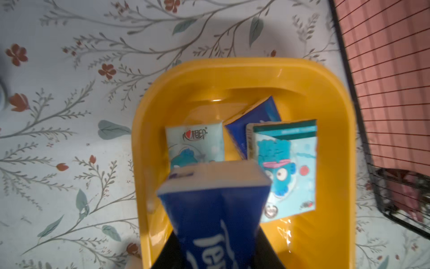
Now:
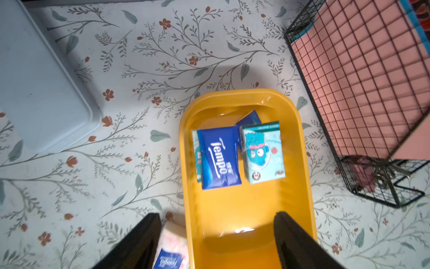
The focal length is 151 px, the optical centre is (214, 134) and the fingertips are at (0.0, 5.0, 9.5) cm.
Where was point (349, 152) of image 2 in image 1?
[390, 164]
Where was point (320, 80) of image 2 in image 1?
[377, 53]
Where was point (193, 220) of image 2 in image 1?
out of view
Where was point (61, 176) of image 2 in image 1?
out of view
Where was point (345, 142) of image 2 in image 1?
[387, 151]
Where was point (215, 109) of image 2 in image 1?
[205, 91]
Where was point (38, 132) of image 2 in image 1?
out of view
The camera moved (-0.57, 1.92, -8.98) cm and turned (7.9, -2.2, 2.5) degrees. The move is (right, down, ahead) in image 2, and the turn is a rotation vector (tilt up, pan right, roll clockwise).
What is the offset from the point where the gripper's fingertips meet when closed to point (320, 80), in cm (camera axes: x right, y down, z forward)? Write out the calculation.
In image 1: (377, 53)
Lens distortion: small
Without the rotation = (377, 53) rotated by (-7.9, 2.2, -2.5) degrees = (375, 69)
Disparity in x = 375 - 320 = 55 px
Pixels from centre = 375 - 214 = 161 px
Depth = (focal length * move right - pixels from centre * move ahead) / disparity = (151 * (-0.57) - 161 * (-8.98)) / 55 = (-86.07 - (-1445.78)) / 55 = 1359.71 / 55 = 24.7 cm
Right of the camera ≈ 17.4 cm
Down from the camera ≈ -8.2 cm
From the fingertips = (right, down, depth) - fingertips = (17.4, -8.2, 24.7) - (0.0, 5.0, 9.5) = (17.4, -13.2, 15.2) cm
If I closed now, would that point be between the fingertips? no
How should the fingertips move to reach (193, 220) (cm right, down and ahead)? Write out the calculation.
In image 1: out of view, so can't triangulate
Estimated depth ≈ 19.6 cm
Right of the camera ≈ -2.7 cm
Down from the camera ≈ 10.4 cm
From the fingertips = (right, down, depth) - fingertips = (-2.7, 10.4, 19.6) - (0.0, 5.0, 9.5) = (-2.7, 5.4, 10.1) cm
If I closed now, would that point be between the fingertips? no
